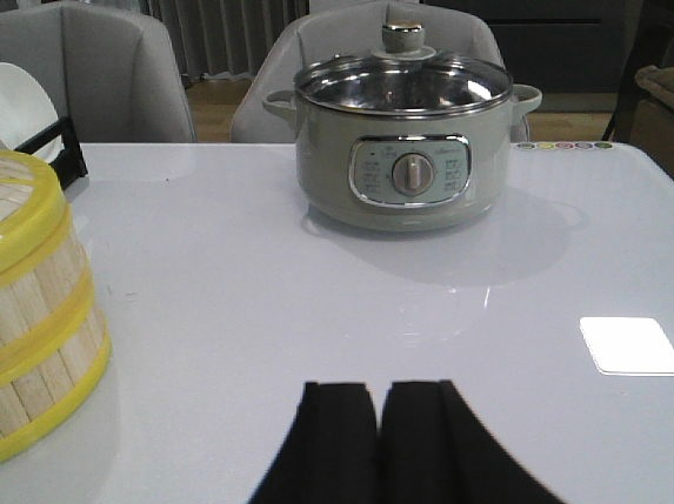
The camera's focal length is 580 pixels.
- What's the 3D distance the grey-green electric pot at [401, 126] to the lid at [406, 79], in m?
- Roughly 0.098 meters in a straight line.
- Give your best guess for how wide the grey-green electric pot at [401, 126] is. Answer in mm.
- I'd say 256 millimeters.
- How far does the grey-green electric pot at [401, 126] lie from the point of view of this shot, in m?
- Roughly 0.545 meters from the viewpoint.
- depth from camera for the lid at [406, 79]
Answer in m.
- 0.616 meters from the camera.
